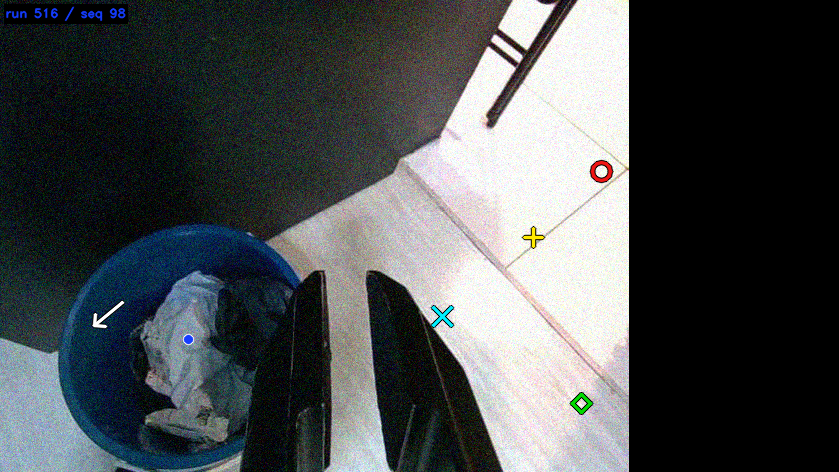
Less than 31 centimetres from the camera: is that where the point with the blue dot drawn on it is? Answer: no
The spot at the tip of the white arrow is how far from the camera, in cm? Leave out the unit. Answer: 50.6
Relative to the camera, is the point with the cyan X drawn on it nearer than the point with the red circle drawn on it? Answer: yes
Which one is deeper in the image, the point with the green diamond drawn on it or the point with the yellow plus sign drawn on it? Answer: point with the yellow plus sign drawn on it
